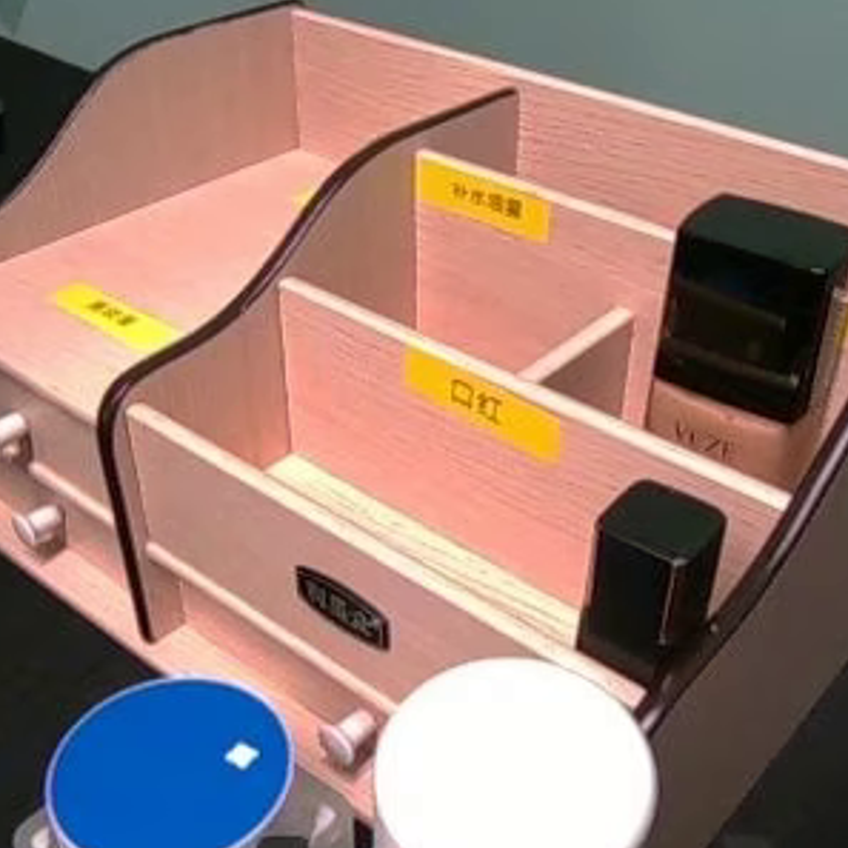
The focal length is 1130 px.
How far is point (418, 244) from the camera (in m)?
0.358
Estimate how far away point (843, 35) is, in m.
0.438
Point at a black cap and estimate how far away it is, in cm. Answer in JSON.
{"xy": [758, 269], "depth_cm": 24.7}
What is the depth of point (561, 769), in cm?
14.5
